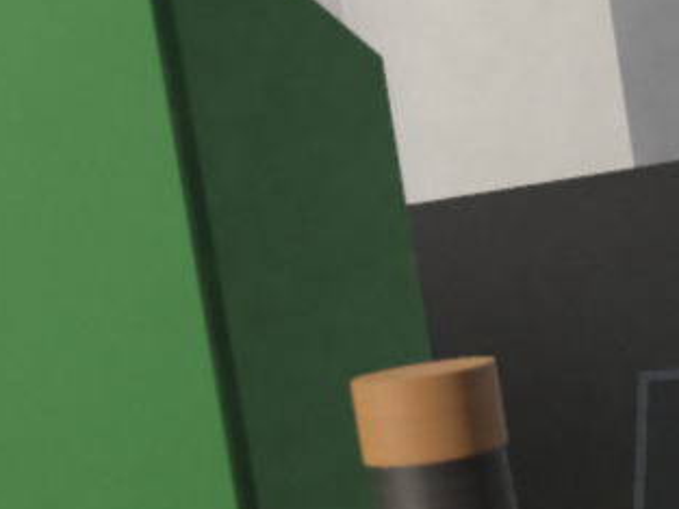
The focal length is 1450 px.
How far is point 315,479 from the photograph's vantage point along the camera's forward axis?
400 mm

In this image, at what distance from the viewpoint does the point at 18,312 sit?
0.332m

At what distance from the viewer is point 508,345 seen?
119.8cm

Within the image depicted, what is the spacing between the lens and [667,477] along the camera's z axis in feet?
3.535
